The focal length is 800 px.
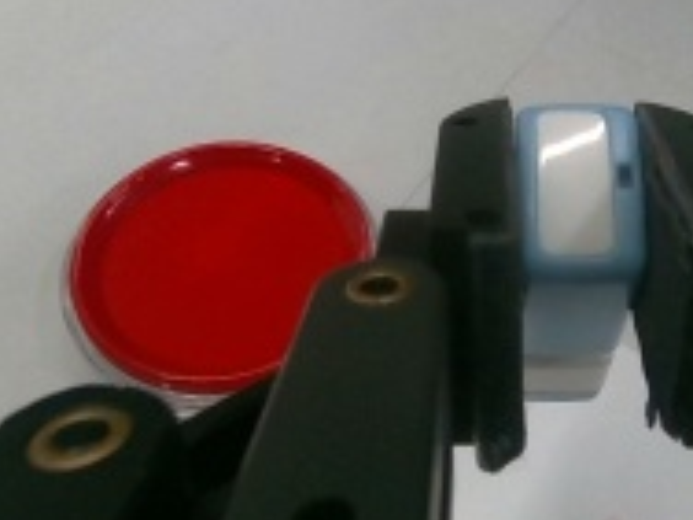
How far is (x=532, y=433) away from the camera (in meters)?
0.203

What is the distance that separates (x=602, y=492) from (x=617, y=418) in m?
0.021

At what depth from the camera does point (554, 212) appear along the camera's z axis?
10.0 cm

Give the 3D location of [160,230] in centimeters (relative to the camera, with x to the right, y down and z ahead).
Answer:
(-4.8, -0.8, 22.7)

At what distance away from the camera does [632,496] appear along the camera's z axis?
0.193m

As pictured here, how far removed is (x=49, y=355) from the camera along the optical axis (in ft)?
0.729

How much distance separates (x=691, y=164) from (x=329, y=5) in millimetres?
220

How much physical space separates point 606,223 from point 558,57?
0.195 m

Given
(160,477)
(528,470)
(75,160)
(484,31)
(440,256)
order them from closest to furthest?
(160,477) → (440,256) → (528,470) → (75,160) → (484,31)

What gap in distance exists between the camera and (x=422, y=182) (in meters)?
0.248

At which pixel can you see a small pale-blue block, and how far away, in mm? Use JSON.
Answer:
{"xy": [576, 237], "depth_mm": 99}

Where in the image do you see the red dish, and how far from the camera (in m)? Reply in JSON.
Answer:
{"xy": [215, 263], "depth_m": 0.221}

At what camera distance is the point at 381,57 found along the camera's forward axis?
277 millimetres

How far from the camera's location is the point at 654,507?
19.2cm

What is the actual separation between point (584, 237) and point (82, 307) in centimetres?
14.6

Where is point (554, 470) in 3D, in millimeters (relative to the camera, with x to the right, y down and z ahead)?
(53, 54, 198)

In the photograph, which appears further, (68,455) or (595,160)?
(595,160)

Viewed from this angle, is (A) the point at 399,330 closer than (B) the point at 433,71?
Yes

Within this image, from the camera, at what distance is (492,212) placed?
8.9 centimetres
